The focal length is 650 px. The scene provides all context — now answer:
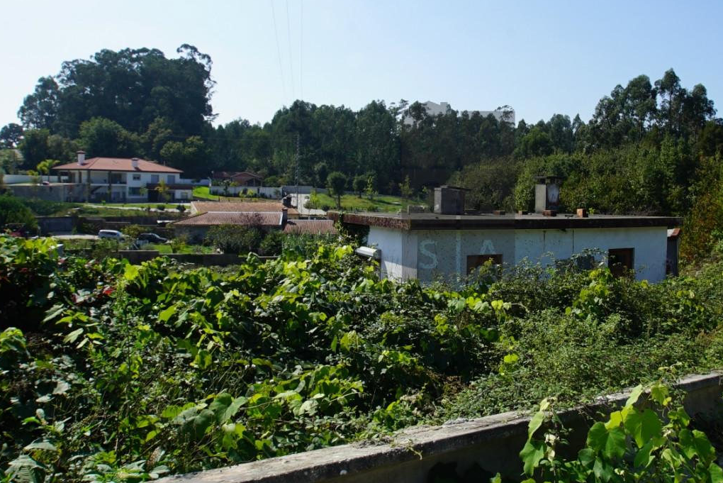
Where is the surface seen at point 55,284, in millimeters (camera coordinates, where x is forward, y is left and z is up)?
(4214, 1782, -238)

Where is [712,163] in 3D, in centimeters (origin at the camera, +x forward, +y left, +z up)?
(2017, -1171, 258)

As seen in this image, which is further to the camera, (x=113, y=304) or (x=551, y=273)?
(x=551, y=273)

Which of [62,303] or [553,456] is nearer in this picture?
[553,456]

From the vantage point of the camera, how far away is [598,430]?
2.54m

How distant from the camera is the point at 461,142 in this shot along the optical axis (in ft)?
173

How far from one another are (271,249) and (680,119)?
118ft

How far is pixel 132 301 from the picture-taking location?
437 centimetres

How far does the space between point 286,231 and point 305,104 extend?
1996 inches

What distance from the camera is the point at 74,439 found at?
2.74m

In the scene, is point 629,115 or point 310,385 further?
point 629,115

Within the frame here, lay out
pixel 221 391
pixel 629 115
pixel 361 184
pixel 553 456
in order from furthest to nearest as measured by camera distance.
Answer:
pixel 361 184 > pixel 629 115 > pixel 221 391 > pixel 553 456

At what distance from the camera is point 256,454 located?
8.65 feet

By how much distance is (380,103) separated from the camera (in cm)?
6323

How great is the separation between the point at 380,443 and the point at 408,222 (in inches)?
333

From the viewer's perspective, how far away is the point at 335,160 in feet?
218

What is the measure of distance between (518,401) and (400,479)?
0.80 meters

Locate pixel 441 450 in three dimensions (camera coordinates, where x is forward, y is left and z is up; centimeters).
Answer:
(272, -34, -86)

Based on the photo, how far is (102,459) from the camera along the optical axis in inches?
101

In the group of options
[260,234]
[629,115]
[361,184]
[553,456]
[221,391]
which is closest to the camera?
[553,456]

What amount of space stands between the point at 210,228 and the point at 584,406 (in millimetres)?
32319

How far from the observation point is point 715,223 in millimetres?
17287

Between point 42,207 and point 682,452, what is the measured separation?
5397cm
